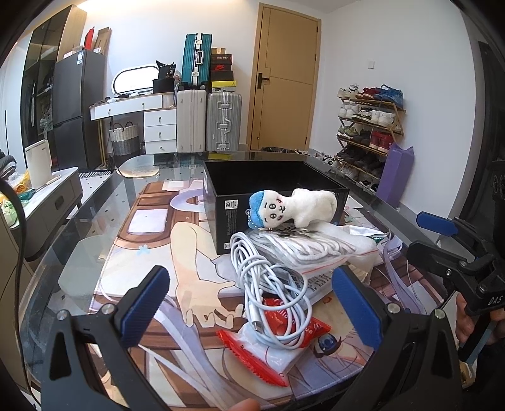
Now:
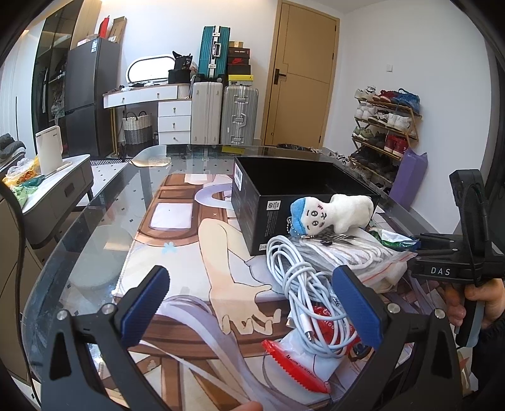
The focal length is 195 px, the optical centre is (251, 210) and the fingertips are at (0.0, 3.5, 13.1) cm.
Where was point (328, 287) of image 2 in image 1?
[288, 280]
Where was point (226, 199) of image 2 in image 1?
[199, 203]
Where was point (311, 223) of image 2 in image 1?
[268, 216]
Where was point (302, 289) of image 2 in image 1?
[253, 280]
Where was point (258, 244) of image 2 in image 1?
[222, 243]
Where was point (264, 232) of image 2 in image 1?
[226, 231]
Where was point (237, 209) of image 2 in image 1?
[208, 211]
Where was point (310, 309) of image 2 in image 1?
[257, 300]
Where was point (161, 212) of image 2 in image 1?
[138, 218]
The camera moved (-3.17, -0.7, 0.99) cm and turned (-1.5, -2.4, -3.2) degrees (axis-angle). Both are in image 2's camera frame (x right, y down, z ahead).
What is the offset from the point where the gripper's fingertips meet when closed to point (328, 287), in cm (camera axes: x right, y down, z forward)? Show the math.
In image 1: (288, 280)
Lens distortion: too large to triangulate
Depth by eye ≈ 13.3 cm
Right of the camera ≈ 5.9 cm
Down from the camera ≈ 5.9 cm
Offset = (right, down, depth) - fingertips = (5.9, 5.9, 13.3) - (0.0, 3.5, 13.1) = (5.9, 2.4, 0.2) cm
Between the fingers? no
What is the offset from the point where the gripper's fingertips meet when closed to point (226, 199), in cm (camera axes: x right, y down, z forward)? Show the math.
In image 1: (199, 203)
Lens distortion: too large to triangulate
Depth by eye ≈ 30.6 cm
Right of the camera = (x - centre x) * depth / focal length = (226 - 251) * 30.6 / 195 = -3.9 cm
Down from the camera = (y - centre y) * depth / focal length = (199 - 210) * 30.6 / 195 = -1.7 cm
Offset = (right, down, depth) - fingertips = (-3.9, -1.7, 30.6) - (0.0, 3.5, 13.1) = (-3.9, -5.2, 17.5) cm
Between the fingers? no
